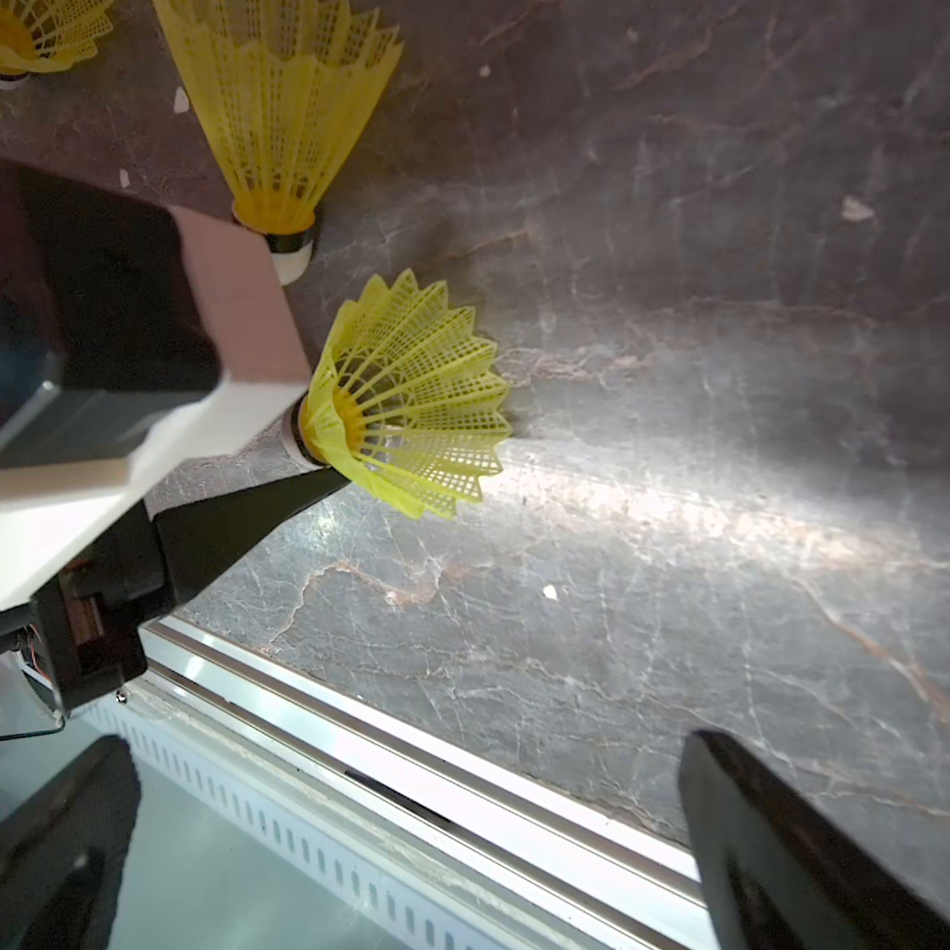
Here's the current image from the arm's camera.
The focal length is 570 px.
### In the approach direction, what's the distance between the fingertips and the corner shuttlecock near <402, 422>? Give it in cm.
9.7 centimeters

### Measure the sideways offset of the corner shuttlecock near <402, 422> from the jaws. Give it in cm.
left 0.2 centimeters

